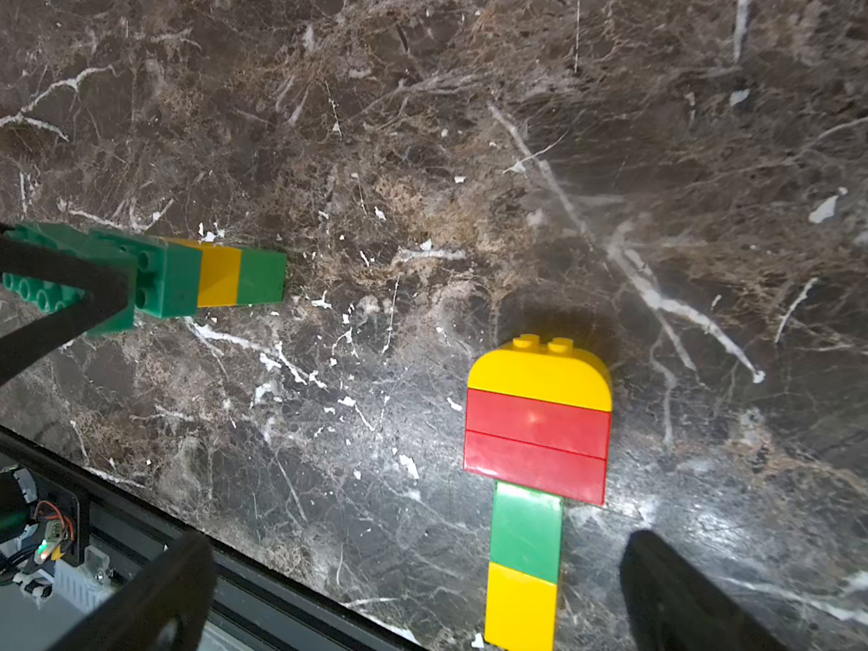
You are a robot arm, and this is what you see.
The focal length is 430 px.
> For a two-finger grasp, how wide is the green brick @ 528,513, in centimetres? Answer in a sentence.
The real width of the green brick @ 528,513 is roughly 3.1 cm.
> How far away does the yellow brick @ 519,627 sit from the point where this was shot, in centimetres? Answer in a sentence.
Seen from the camera, the yellow brick @ 519,627 lies at a depth of 20.1 cm.
> Work out how far the green brick @ 528,513 is from the camera's viewpoint. (Unit: centimetres) Answer in a sentence.
The distance between the camera and the green brick @ 528,513 comes out to 19.7 cm.
